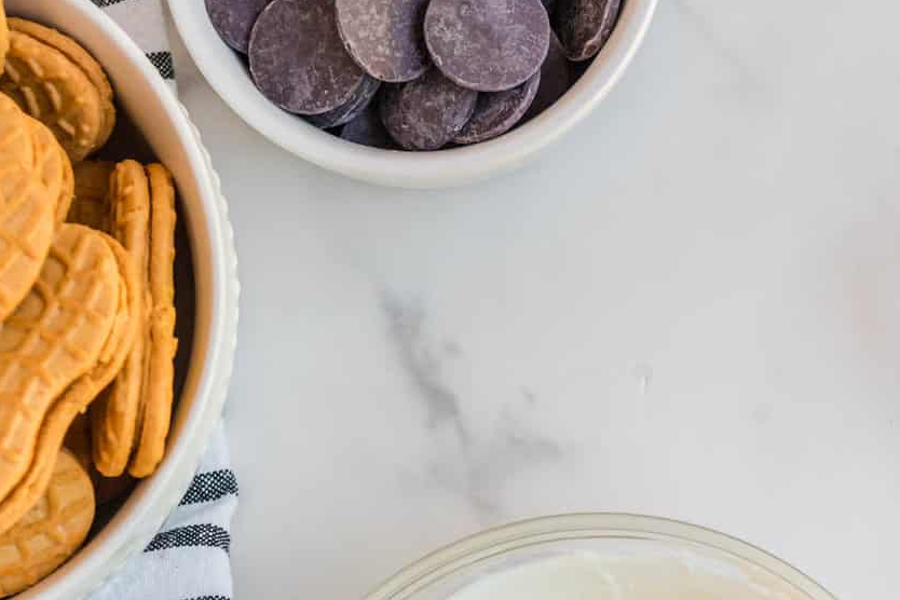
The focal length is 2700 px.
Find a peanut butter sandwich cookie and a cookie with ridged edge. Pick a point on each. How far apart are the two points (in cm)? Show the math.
Peanut butter sandwich cookie: pixel (160, 327), depth ≈ 55.9 cm
Cookie with ridged edge: pixel (131, 376), depth ≈ 55.1 cm
Difference across the image ≈ 1.2 cm
Depth difference = 55.9 - 55.1 = 0.8 cm
Straight-line distance = √(difference across the image² + depth difference²) = √(1.2² + 0.8²) = 1.4 cm
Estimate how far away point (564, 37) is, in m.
0.614
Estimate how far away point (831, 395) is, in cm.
63.5
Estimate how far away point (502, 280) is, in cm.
63.5
